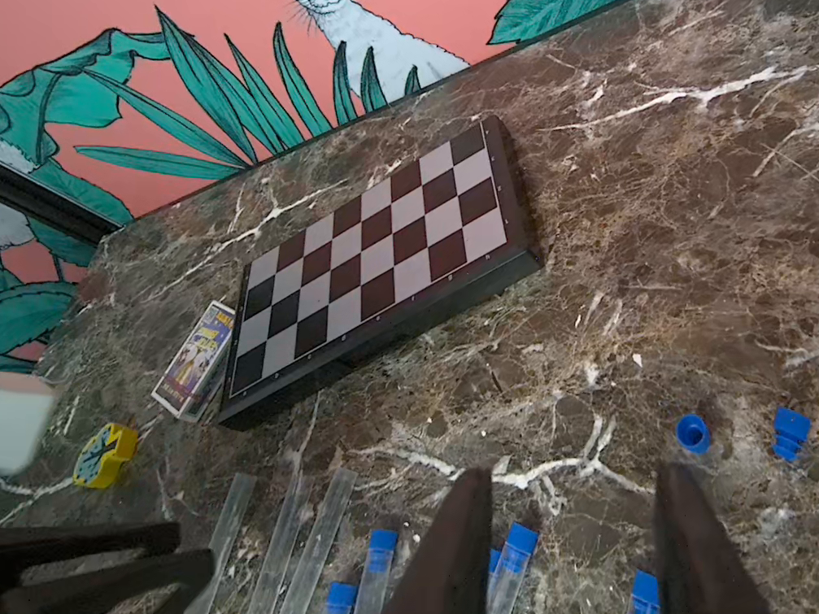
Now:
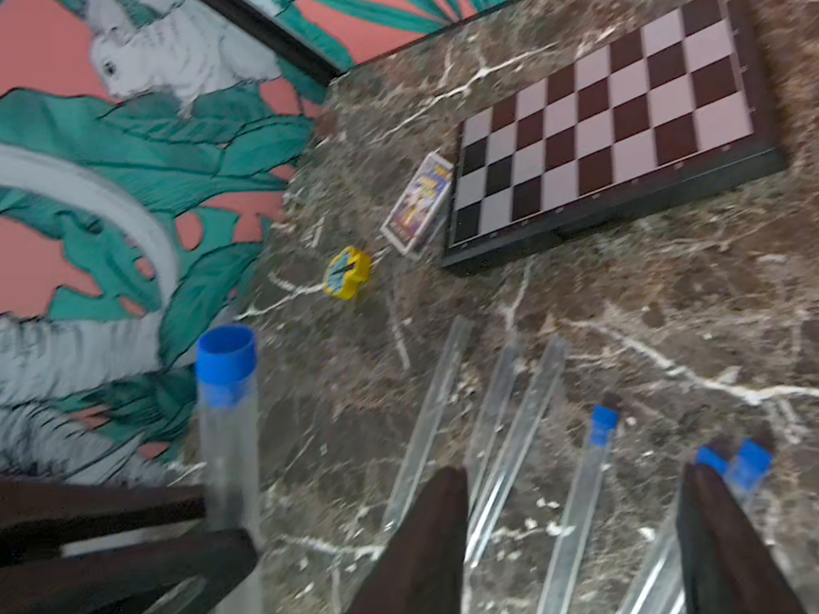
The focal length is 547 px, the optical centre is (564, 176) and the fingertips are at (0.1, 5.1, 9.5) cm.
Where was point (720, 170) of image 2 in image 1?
[487, 276]
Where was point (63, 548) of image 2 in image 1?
out of view
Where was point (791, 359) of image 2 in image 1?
[550, 436]
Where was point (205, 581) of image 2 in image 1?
out of view
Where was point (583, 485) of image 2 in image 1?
out of view
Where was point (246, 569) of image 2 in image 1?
out of view
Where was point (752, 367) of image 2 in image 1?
[521, 453]
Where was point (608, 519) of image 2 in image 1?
out of view
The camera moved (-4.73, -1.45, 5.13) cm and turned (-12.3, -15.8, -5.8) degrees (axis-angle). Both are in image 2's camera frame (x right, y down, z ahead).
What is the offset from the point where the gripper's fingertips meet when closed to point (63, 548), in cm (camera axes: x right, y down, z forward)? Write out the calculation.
Same point in image 1: out of view, so can't triangulate
Depth ≈ 17.1 cm
Right of the camera ≈ -15.7 cm
Down from the camera ≈ 10.9 cm
Offset = (right, down, depth) − fingertips = (-15.7, 10.9, 17.1) − (0.1, 5.1, 9.5) = (-15.8, 5.8, 7.6) cm
Between the fingers? no
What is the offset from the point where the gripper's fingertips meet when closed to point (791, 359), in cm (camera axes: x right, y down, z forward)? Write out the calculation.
Same point in image 1: (550, 436)
Lens distortion: small
Without the rotation = (550, 436) rotated by (12.3, 15.8, 5.8) degrees = (680, 312)
Shift in x = 680 − 791 = -111 px
Pixels from centre = 680 − 564 = 116 px
Depth = (focal length × move right − pixels from centre × move ahead) ÷ shift = (547 × (-4.73) − 116 × 5.13) ÷ (-111) = (-2587.31 − 595.08) ÷ (-111) = -3182.39 ÷ (-111) = 28.7 cm
Right of the camera ≈ 11.9 cm
Down from the camera ≈ 8.9 cm
Offset = (right, down, depth) − fingertips = (11.9, 8.9, 28.7) − (0.1, 5.1, 9.5) = (11.8, 3.8, 19.2) cm
Between the fingers? no
